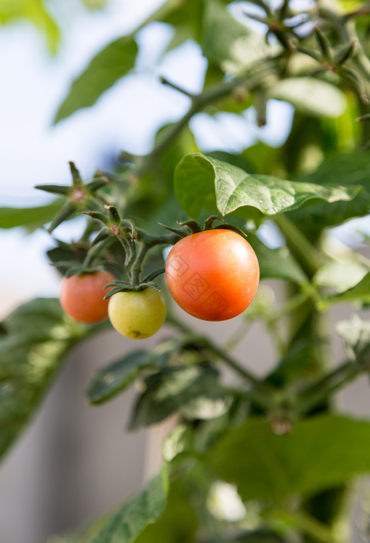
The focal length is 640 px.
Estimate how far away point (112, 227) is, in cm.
20.5
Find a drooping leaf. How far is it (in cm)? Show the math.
Pixel: (242, 189)
Edge pixels: (174, 182), (353, 197)
Apparent size = √((353 − 174)² + (197 − 182)²) = 180 px
True size ≈ 5.7 cm
Distance from the camera = focal length × true size ÷ apparent size = 640 × 5.7 ÷ 180 = 20.3 cm
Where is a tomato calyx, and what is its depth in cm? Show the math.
Pixel: (207, 226)
Edge pixels: (161, 226), (241, 230)
Apparent size = √((241 − 161)² + (230 − 226)²) = 80 px
True size ≈ 2.5 cm
Distance from the camera = focal length × true size ÷ apparent size = 640 × 2.5 ÷ 80 = 20.0 cm
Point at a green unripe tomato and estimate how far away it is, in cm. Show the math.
Pixel: (137, 312)
Edge pixels: (108, 315), (165, 310)
Apparent size = √((165 − 108)² + (315 − 310)²) = 57 px
True size ≈ 1.9 cm
Distance from the camera = focal length × true size ÷ apparent size = 640 × 1.9 ÷ 57 = 21.3 cm
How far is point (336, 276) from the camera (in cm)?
28.5
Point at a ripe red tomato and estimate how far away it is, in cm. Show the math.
Pixel: (212, 274)
Edge pixels: (166, 264), (257, 283)
Apparent size = √((257 − 166)² + (283 − 264)²) = 93 px
True size ≈ 2.8 cm
Distance from the camera = focal length × true size ÷ apparent size = 640 × 2.8 ÷ 93 = 19.3 cm
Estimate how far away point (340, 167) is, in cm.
28.2
